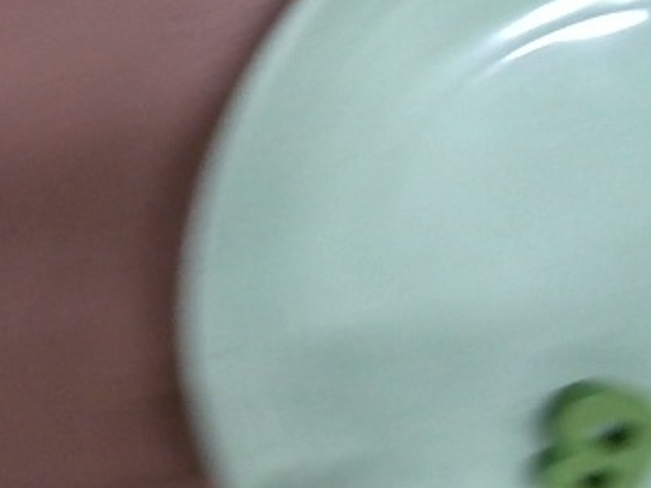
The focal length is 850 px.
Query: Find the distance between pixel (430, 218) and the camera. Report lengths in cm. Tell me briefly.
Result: About 19 cm.
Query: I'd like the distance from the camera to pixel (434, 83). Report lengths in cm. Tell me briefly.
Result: I'd estimate 18 cm.
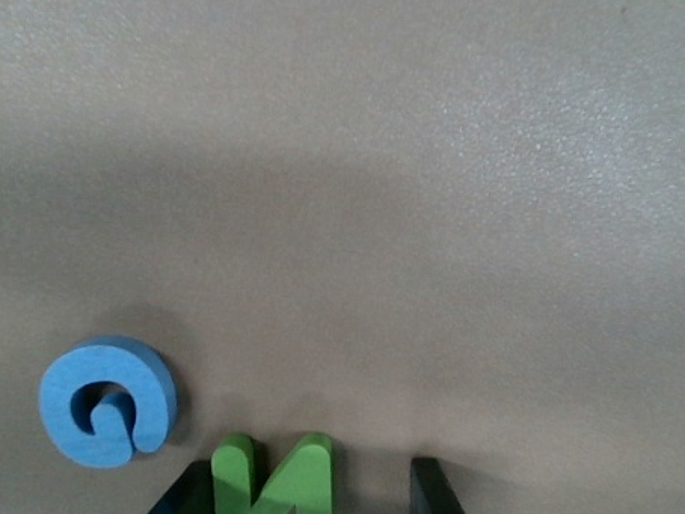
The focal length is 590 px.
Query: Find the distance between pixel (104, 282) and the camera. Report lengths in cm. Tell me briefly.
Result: About 15 cm.
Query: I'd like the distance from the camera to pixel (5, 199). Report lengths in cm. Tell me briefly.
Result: I'd estimate 14 cm.
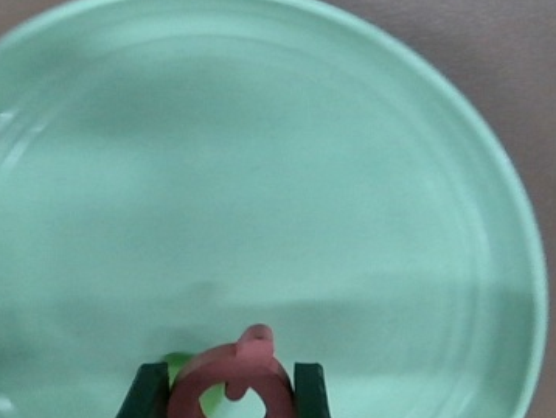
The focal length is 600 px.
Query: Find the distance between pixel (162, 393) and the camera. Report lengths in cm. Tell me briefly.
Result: About 15 cm.
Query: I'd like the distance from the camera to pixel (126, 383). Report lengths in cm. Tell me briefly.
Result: I'd estimate 21 cm.
